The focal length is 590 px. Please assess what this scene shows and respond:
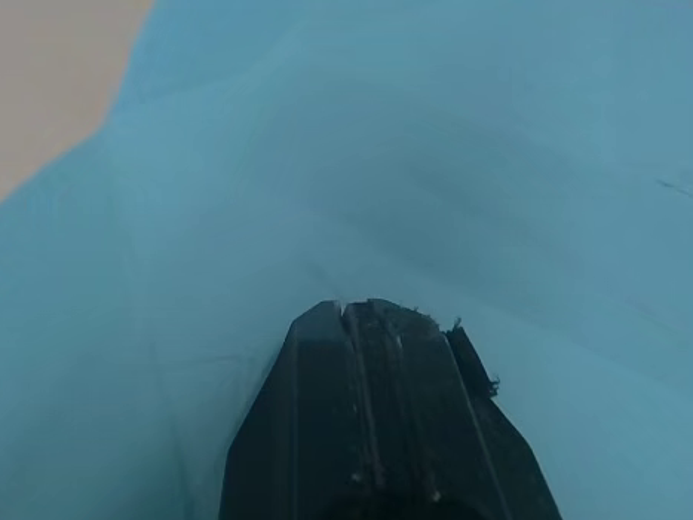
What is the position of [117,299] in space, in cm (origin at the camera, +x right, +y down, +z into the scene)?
(-3.7, 0.6, 9.3)

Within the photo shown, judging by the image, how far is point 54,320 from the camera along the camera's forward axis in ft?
0.29

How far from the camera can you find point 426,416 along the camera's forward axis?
0.06 m

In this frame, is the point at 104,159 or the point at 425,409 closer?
the point at 425,409

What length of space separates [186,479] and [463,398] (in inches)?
1.58

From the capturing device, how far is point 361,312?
0.08 m

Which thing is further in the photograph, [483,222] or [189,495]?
[483,222]

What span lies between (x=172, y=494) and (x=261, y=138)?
0.07 metres

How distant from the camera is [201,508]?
0.08 m

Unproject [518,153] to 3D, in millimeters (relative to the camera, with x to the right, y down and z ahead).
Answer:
(33, -21, 115)

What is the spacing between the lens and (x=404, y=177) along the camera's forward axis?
112 millimetres

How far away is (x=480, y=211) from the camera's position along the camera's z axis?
110 millimetres

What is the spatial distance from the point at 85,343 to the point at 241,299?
25 mm

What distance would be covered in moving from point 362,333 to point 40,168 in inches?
2.66

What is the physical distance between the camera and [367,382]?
66 millimetres

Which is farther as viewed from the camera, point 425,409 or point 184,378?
point 184,378

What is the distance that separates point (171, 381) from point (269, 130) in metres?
0.05

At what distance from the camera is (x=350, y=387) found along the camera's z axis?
6.5 centimetres

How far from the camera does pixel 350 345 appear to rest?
0.07 metres

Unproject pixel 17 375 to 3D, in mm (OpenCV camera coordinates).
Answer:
(-50, 17, 85)
